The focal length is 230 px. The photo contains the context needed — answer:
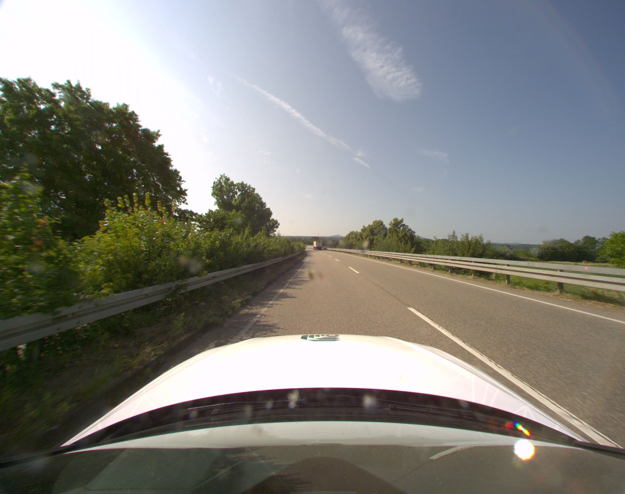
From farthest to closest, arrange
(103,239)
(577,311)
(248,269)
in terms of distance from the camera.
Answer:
(248,269) > (577,311) > (103,239)

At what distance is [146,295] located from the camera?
13.9 ft

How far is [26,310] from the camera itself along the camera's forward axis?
2.31 meters

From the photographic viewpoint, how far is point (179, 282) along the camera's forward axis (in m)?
4.89

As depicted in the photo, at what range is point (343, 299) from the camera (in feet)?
22.2

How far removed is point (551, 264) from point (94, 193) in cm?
2663

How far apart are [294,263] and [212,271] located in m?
13.7

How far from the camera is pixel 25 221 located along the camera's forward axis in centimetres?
272

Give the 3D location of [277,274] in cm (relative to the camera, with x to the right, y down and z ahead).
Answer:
(-203, 147, 1203)

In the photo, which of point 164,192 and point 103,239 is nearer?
point 103,239

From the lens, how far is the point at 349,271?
45.7ft

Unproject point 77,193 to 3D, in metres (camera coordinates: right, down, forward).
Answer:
(-16.53, -3.52, 16.13)

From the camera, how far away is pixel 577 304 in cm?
569

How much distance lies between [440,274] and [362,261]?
11.7 meters

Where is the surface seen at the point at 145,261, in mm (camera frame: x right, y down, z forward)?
(-3383, 304, 4609)

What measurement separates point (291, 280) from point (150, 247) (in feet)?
22.7

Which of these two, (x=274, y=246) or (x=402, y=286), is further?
(x=274, y=246)

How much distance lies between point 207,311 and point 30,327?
265 centimetres

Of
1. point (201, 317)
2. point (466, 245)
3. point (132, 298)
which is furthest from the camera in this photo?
point (466, 245)

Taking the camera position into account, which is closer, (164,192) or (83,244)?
(83,244)

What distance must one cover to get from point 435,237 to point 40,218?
23234 mm

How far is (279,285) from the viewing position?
9494mm

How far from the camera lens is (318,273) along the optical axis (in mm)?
13740
